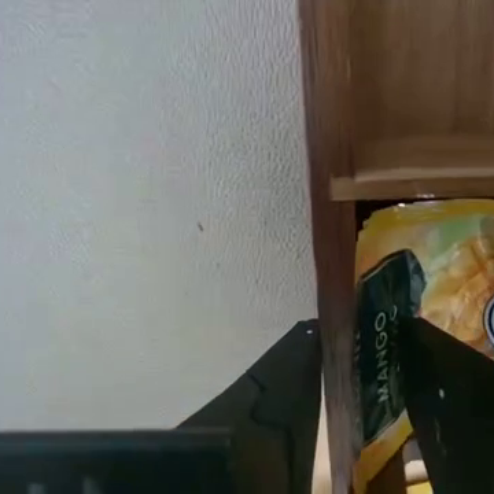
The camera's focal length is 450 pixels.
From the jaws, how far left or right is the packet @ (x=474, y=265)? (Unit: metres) right 0.028 m
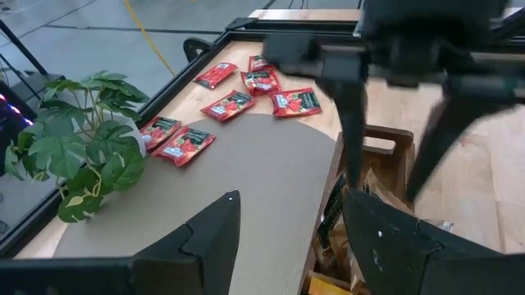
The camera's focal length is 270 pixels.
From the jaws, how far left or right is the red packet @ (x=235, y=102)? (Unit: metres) left 0.060 m
